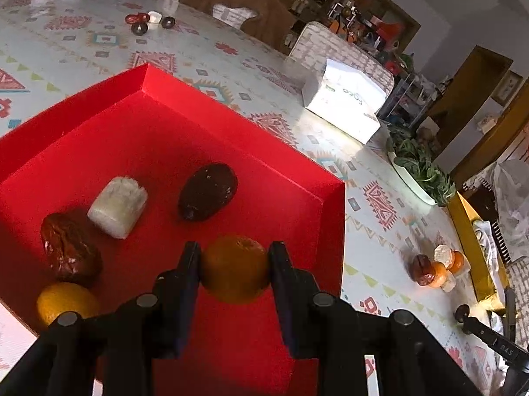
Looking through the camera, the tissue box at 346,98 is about 16.1 inches away.
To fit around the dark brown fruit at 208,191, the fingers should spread 1.2 inches.
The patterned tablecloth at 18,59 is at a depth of 8.3 inches.
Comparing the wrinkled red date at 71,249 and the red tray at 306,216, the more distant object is the red tray.
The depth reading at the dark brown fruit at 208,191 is 7.0 inches.
